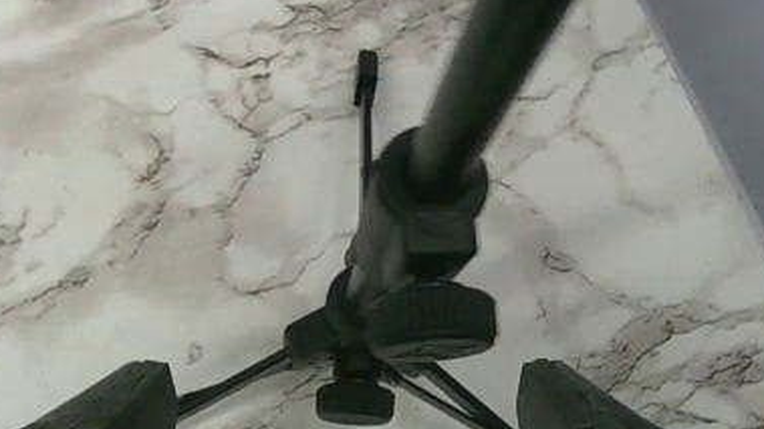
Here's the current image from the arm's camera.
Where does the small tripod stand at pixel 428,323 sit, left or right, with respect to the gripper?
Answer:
right
